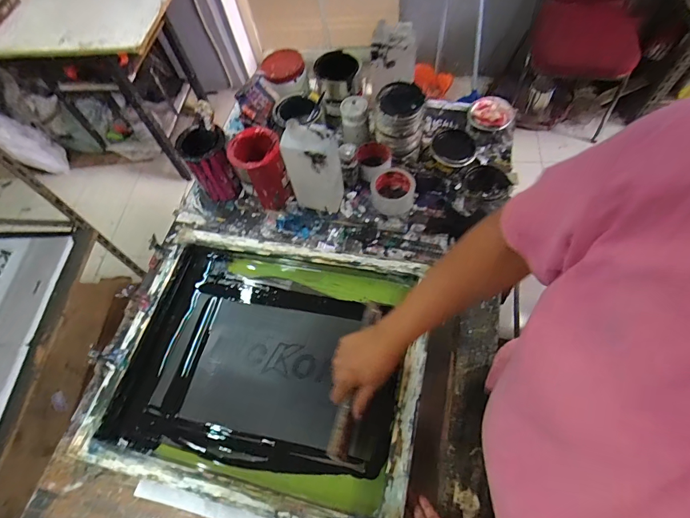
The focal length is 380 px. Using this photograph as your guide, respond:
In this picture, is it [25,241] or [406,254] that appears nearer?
[406,254]

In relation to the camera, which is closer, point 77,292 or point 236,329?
point 236,329

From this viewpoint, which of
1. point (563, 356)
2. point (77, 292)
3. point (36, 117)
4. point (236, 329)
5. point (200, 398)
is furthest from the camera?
point (36, 117)

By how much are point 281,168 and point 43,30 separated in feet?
5.47

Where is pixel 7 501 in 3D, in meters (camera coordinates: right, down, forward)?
(-1.245, 0.893, 1.410)

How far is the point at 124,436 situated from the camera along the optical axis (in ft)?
2.23

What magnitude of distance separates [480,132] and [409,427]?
2.386 ft

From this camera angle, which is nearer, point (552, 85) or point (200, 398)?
point (200, 398)

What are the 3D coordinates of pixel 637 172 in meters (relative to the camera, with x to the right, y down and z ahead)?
(0.174, -0.052, 0.229)

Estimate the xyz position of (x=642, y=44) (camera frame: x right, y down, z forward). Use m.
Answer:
(1.395, -1.009, 1.796)

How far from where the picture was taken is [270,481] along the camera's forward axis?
0.63m

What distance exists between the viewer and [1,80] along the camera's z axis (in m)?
1.91

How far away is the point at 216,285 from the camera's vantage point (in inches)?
32.35

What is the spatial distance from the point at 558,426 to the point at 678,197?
0.635 feet

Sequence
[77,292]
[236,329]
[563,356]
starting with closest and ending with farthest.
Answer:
[563,356] → [236,329] → [77,292]

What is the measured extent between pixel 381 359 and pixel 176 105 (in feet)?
6.35

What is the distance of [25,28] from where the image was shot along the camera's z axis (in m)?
1.62

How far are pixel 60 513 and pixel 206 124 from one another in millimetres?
773

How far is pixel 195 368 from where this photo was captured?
71.5cm

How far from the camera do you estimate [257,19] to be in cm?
224.9

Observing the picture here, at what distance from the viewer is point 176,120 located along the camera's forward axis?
6.642 feet

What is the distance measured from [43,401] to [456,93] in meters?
2.56

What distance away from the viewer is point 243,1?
2.17m
